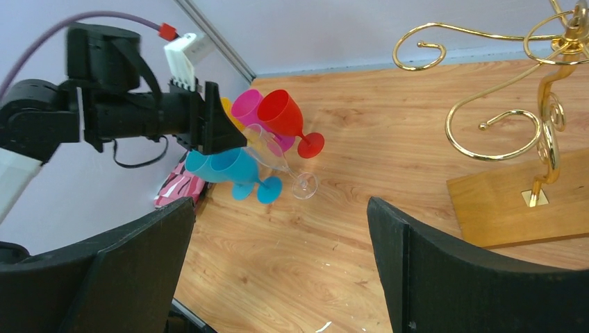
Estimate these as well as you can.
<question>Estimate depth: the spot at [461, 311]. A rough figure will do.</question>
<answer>Approximately 7 cm</answer>
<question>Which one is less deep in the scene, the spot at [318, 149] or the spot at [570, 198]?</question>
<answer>The spot at [570, 198]</answer>
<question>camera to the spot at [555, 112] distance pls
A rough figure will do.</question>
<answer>Approximately 28 cm</answer>
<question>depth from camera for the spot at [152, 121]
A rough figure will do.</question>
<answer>Approximately 37 cm</answer>
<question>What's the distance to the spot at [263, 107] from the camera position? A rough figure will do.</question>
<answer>Approximately 65 cm</answer>
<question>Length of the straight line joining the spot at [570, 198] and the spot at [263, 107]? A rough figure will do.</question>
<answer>Approximately 54 cm</answer>
